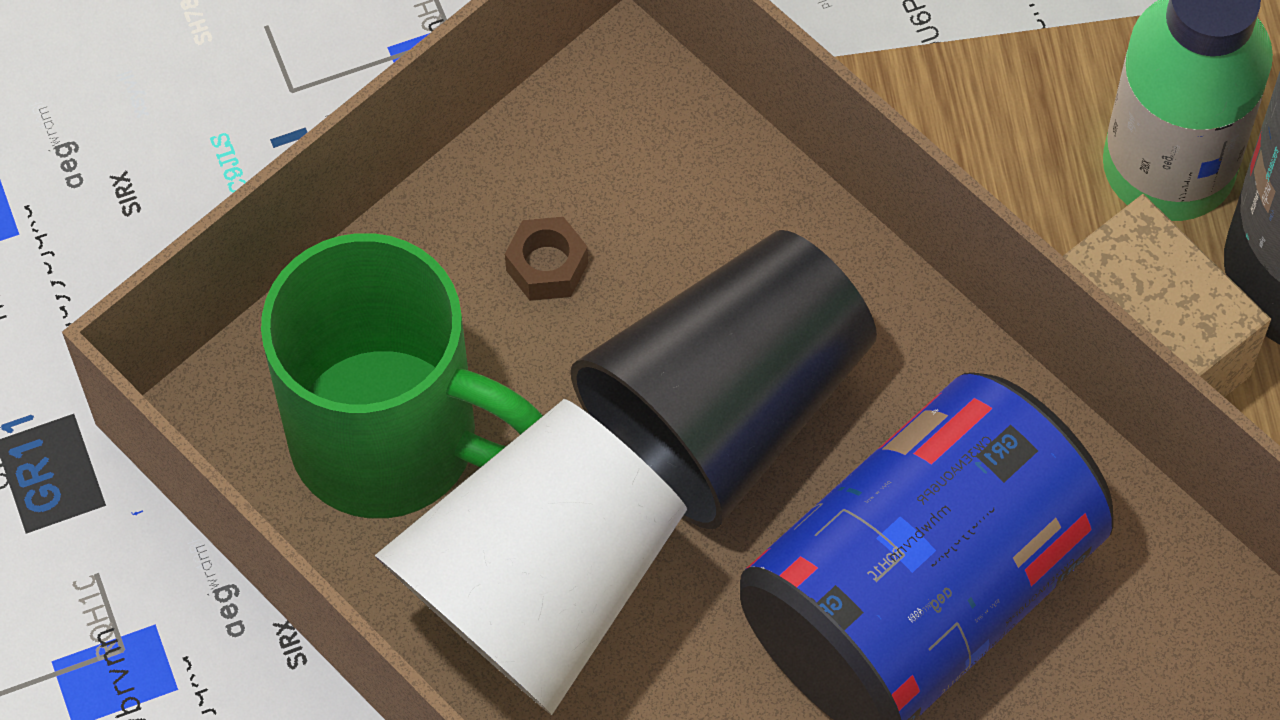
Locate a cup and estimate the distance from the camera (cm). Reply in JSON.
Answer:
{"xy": [540, 549], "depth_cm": 107.1}

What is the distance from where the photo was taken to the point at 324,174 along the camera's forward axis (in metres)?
1.185

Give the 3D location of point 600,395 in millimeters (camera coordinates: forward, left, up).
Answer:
(1175, 14, -12)

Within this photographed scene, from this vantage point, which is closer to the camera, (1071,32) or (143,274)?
(143,274)

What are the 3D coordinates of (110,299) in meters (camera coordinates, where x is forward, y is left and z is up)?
(1.136, 0.177, 0.020)

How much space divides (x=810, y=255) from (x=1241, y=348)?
15.2 centimetres

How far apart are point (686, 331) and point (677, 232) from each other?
100 millimetres

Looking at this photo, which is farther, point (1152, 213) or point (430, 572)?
point (1152, 213)

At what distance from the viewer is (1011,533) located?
1.102 metres

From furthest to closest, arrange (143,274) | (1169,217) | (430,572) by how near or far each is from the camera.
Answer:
(1169,217)
(143,274)
(430,572)

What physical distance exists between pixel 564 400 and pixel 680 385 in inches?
1.65

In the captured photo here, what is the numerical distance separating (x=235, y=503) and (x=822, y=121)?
258 millimetres

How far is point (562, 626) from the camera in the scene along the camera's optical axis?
42.29 inches

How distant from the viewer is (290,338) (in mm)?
1152

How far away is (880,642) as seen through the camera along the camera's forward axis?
1084mm

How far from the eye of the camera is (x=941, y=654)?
109.7 centimetres

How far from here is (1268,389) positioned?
3.941ft

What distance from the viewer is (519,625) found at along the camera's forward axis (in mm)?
1066
